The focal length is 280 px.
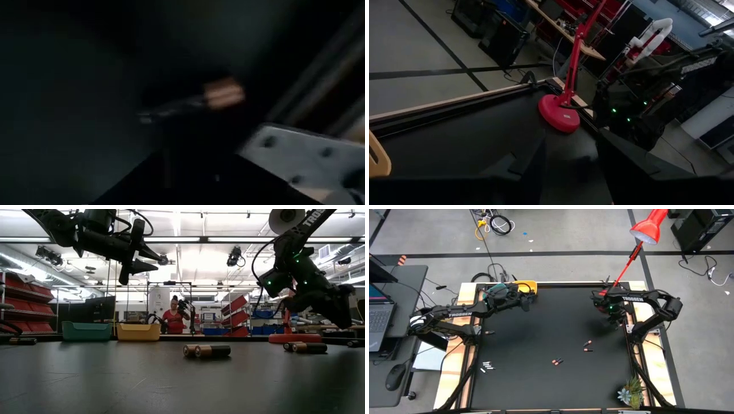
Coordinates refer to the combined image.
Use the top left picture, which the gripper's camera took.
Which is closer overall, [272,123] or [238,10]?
[238,10]

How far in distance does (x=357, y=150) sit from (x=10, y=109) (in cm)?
21.3

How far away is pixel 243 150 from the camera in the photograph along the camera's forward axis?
0.155 metres

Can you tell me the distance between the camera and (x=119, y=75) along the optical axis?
12.6cm

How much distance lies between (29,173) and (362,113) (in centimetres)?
20.0

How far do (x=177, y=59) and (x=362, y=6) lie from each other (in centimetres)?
8.2

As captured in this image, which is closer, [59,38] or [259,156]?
[59,38]

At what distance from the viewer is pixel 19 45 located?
0.344 ft

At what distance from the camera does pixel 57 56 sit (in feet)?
0.369

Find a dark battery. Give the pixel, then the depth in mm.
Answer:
(188, 103), 142 mm

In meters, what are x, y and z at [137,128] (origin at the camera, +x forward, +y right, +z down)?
(0.151, -0.025, 0.014)

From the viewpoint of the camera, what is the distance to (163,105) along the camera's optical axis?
14.1 cm

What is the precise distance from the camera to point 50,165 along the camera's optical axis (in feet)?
0.495

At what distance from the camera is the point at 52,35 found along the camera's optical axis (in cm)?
10.6

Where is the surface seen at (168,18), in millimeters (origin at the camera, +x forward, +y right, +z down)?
(116, -6, -35)

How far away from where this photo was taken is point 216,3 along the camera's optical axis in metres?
0.118

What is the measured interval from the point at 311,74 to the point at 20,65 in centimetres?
13.4

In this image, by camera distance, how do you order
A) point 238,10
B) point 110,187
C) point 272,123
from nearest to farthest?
point 238,10 → point 272,123 → point 110,187
